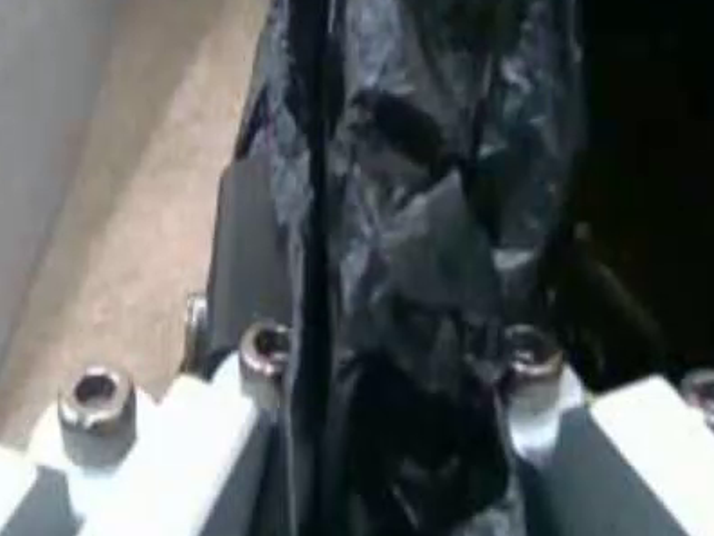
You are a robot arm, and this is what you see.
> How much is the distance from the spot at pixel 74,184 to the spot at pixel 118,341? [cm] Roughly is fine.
17 cm
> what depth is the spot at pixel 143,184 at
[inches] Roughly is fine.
29 in
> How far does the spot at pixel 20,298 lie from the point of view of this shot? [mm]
640 mm
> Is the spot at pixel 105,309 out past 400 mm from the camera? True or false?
True
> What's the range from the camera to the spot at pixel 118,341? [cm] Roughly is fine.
63 cm
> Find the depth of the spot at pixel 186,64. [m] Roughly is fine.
0.86 m
